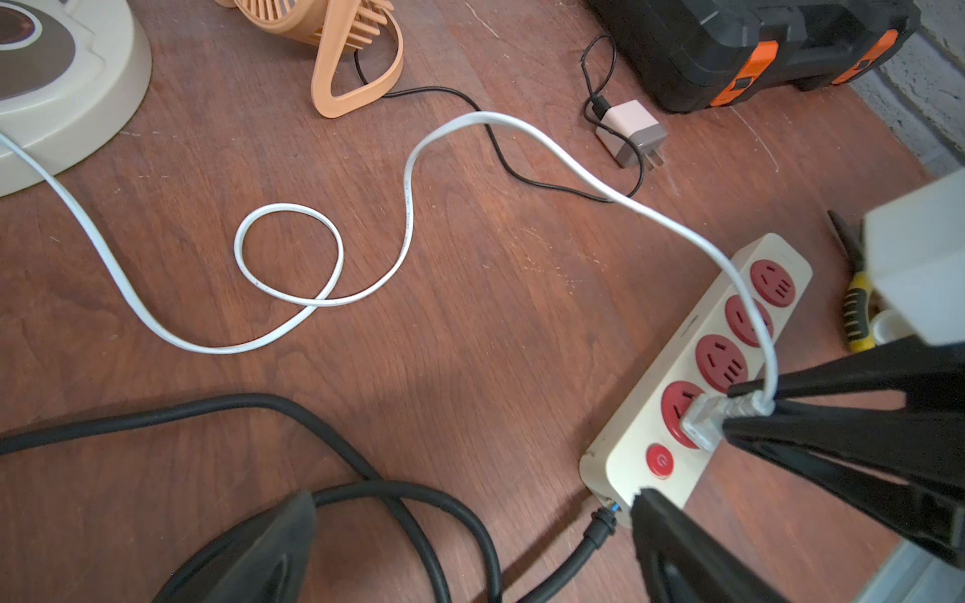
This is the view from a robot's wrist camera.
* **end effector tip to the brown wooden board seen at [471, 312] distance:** 13.0 cm.
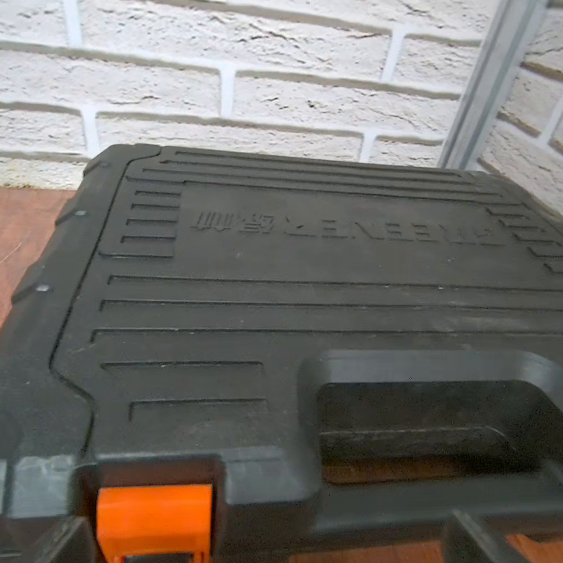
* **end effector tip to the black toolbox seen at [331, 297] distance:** 11.3 cm.
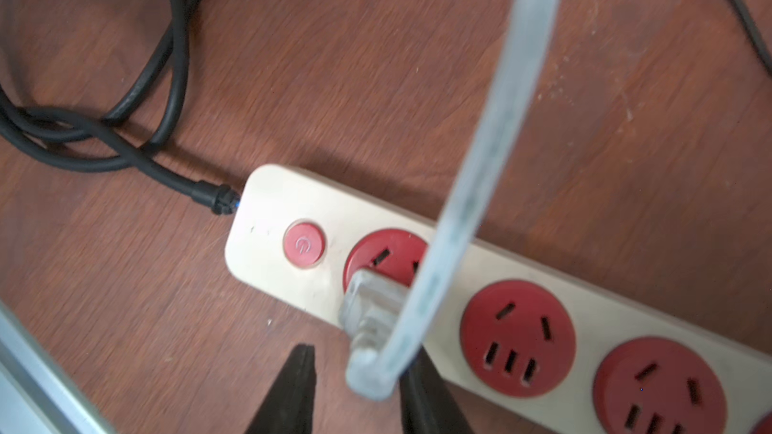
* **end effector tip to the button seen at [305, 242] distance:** 4.6 cm.
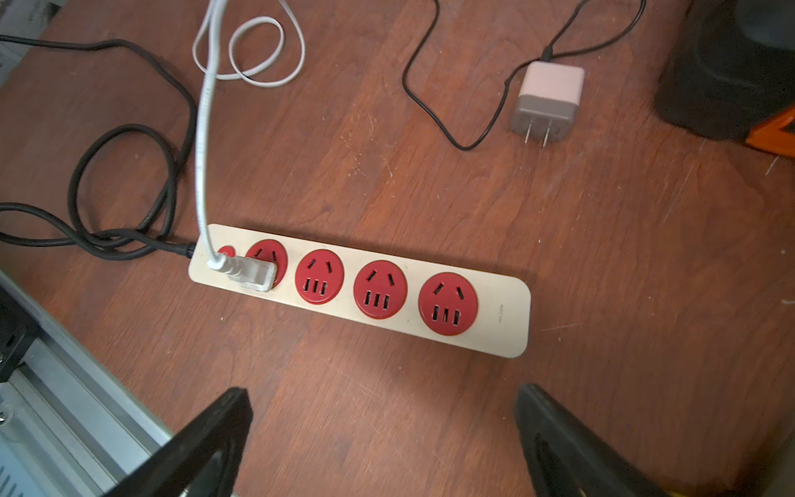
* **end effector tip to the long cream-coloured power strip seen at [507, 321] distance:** 10.2 cm.
